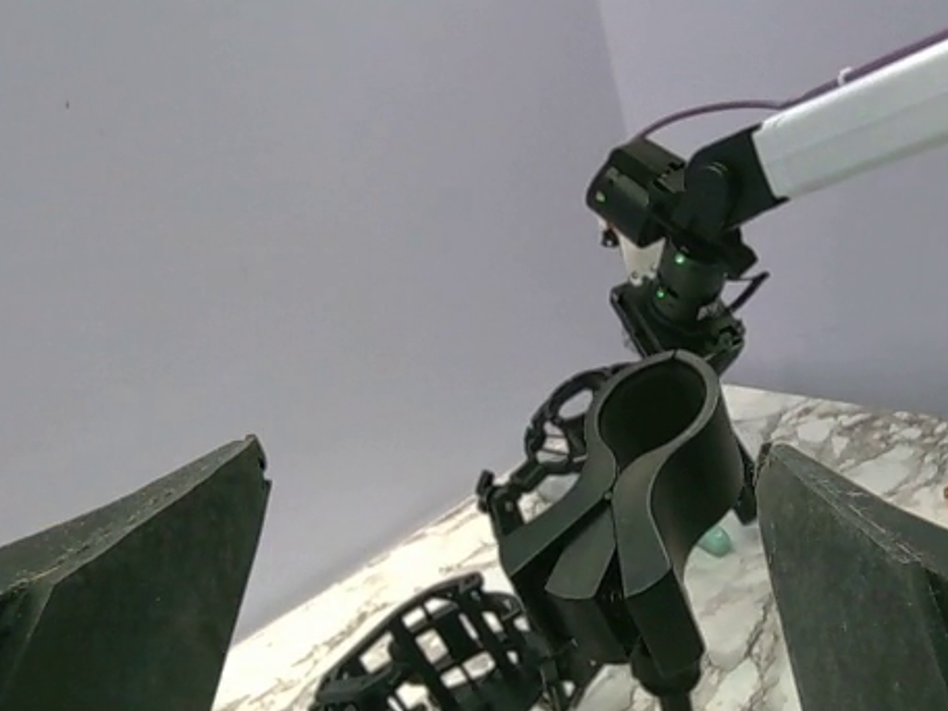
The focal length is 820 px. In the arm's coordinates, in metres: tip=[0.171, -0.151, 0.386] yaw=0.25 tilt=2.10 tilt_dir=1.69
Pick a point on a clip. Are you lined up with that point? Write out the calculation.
Clip: at (653, 458)
Going straight down, the gripper lands: below the picture
Offset right in the picture ≈ 0.030 m
Offset up in the picture ≈ 0.084 m
Picture right, in the arm's axes = (cos(yaw), sin(yaw)) = (cos(0.25), sin(0.25)) = (0.969, 0.247)
Picture up, in the arm's axes = (-sin(yaw), cos(yaw)) = (-0.247, 0.969)
Move = offset right × picture right + offset up × picture up = 0.030 × (0.969, 0.247) + 0.084 × (-0.247, 0.969) = (0.008, 0.089) m
Goal = tip + move = (0.171, -0.151) + (0.008, 0.089) = (0.179, -0.062) m
Distance to move = √(0.008² + 0.089²) = 0.089 m
Lined up (within 0.02 m)? 0.089 ≥ 0.02, so no
